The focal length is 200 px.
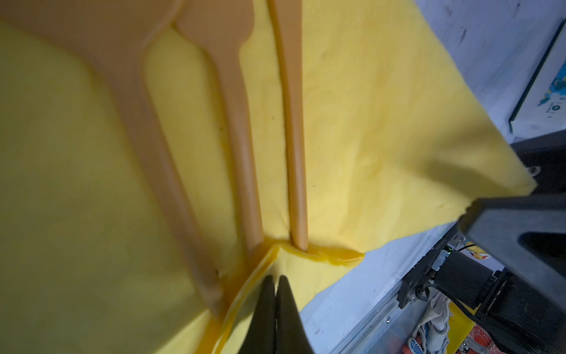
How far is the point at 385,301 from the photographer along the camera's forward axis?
0.883 ft

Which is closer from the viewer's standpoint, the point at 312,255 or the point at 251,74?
the point at 251,74

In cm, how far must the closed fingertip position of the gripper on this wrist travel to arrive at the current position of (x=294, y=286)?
1.5

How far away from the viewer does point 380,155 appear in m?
0.098

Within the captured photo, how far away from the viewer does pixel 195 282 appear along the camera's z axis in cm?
7.4

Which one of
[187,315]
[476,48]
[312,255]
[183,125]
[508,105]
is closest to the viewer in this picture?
[183,125]

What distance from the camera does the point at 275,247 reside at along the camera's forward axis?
0.087 meters

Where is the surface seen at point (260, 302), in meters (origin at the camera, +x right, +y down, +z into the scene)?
(-0.007, 0.046, 0.076)

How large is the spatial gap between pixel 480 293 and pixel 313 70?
0.398 meters

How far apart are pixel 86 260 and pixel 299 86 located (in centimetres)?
7.9

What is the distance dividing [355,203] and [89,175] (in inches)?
4.26

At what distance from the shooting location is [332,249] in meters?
0.116

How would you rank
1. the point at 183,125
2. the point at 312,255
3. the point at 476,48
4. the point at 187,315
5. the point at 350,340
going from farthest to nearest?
the point at 350,340
the point at 476,48
the point at 312,255
the point at 187,315
the point at 183,125

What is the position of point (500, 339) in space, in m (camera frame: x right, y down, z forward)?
(0.271, 0.188, 0.242)

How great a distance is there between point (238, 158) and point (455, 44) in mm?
156

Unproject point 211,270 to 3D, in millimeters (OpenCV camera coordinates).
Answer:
(-25, 34, 76)

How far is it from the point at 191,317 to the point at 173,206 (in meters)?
0.047

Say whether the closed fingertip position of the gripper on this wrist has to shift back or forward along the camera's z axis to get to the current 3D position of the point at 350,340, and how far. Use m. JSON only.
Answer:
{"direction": "forward", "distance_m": 0.147}

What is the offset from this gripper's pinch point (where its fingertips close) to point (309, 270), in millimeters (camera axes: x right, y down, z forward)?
(18, -4, 11)

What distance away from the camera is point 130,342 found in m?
0.069

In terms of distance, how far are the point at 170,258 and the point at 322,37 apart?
0.286 feet

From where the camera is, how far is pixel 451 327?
55.0 cm

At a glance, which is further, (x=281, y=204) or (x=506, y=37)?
(x=506, y=37)

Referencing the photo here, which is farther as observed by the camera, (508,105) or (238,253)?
(508,105)

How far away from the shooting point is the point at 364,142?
9.3cm

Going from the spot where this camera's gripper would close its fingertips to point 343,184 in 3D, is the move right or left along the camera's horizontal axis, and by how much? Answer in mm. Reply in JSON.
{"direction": "right", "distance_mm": 34}

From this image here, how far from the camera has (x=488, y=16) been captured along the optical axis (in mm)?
141
